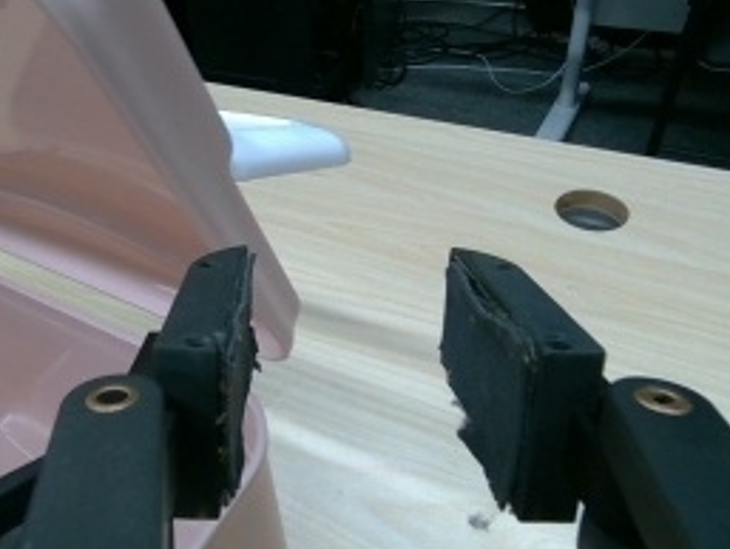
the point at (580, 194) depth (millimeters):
485
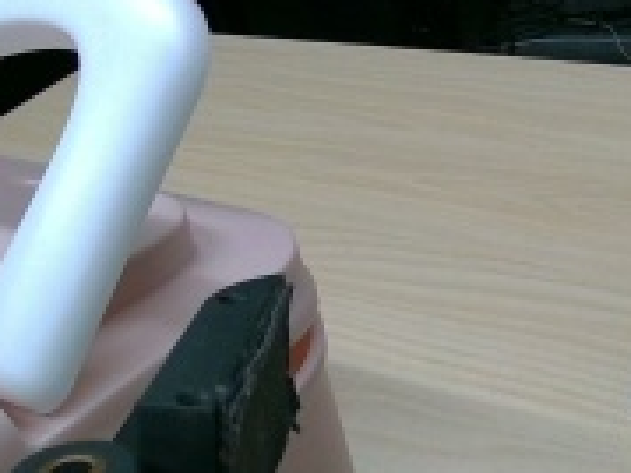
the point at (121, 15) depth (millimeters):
154
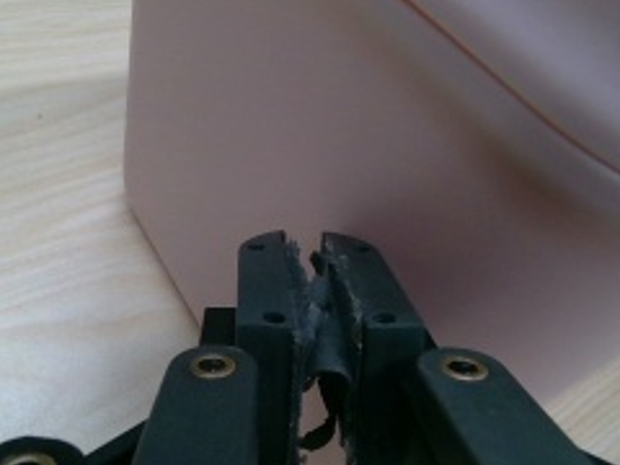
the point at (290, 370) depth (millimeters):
79
